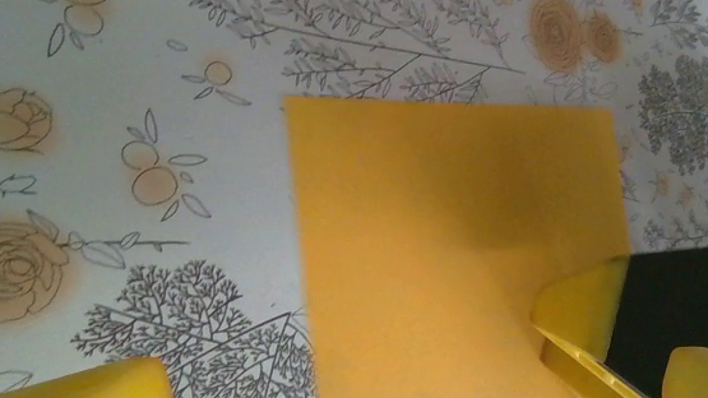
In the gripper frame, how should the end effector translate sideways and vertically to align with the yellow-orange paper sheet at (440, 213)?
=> Move 12 mm right and 27 mm down.
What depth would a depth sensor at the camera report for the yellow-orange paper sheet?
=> I'd say 210 mm.
